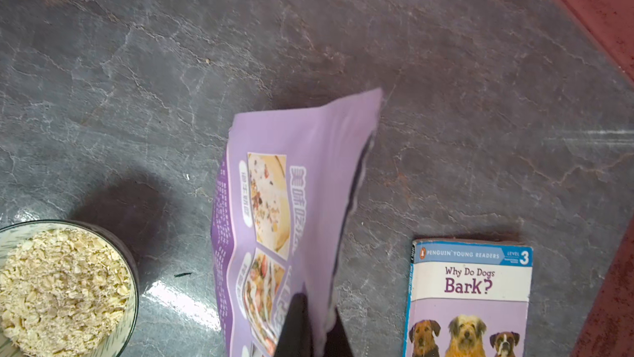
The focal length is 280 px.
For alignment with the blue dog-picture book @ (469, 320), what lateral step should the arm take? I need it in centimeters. Right: 18.8 centimeters.
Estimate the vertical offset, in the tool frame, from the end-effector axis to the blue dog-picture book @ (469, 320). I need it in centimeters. Down: 23.1 centimeters.
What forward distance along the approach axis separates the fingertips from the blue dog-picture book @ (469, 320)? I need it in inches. 6.0 inches.
